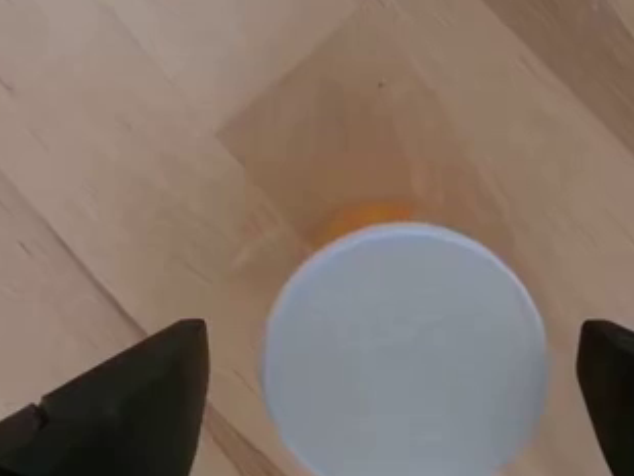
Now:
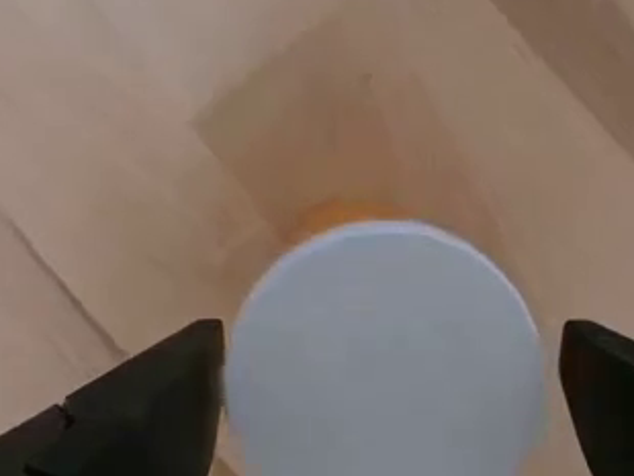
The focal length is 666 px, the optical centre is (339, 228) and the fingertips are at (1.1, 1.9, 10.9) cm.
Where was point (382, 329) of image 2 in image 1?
[401, 323]
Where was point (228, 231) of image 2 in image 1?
[254, 236]
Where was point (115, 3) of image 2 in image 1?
[141, 24]
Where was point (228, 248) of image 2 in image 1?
[255, 252]
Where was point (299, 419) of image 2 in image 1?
[332, 403]
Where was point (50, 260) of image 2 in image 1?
[91, 268]
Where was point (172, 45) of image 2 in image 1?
[195, 62]
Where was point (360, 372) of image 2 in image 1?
[383, 362]
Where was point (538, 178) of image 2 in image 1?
[545, 178]
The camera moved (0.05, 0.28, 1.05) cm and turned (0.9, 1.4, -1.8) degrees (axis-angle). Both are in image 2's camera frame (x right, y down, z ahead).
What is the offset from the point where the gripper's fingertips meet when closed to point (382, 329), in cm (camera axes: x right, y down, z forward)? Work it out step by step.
Same point in image 1: (401, 323)
Lens distortion: small
Without the rotation = (401, 323) rotated by (-0.9, -1.4, 1.8) degrees = (382, 335)
Shift in y = 335 - 329 = 6 px, too small to triangulate
Estimated depth ≈ 8.9 cm
Right of the camera = (x - centre x) · depth / focal length = (382 - 339) · 8.9 / 666 = 0.6 cm
Down from the camera = (y - centre y) · depth / focal length = (329 - 228) · 8.9 / 666 = 1.3 cm
Offset = (right, down, depth) - fingertips = (0.6, 1.3, 8.9) - (1.1, 1.9, 10.9) = (-0.5, -0.6, -2.0) cm
Is that point where the fingertips would close? maybe
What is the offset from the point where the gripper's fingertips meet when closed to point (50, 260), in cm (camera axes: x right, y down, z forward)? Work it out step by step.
Same point in image 1: (91, 268)
Lens distortion: small
Without the rotation = (91, 268) rotated by (-0.9, -1.4, 1.8) degrees = (71, 271)
Shift in x = 71 - 50 = 21 px
Pixels from centre = 71 - 339 = -268 px
Depth = (focal length · move right - pixels from centre · move ahead) / shift = (666 · 0.05 - (-268) · 1.05) / 21 = (33.3 - (-281.4)) / 21 = 314.7 / 21 = 15.0 cm
Right of the camera = (x - centre x) · depth / focal length = (50 - 339) · 15.0 / 666 = -6.5 cm
Down from the camera = (y - centre y) · depth / focal length = (260 - 228) · 15.0 / 666 = 0.7 cm
Offset = (right, down, depth) - fingertips = (-6.5, 0.7, 15.0) - (1.1, 1.9, 10.9) = (-7.6, -1.2, 4.1) cm
Is that point where the fingertips would close? no
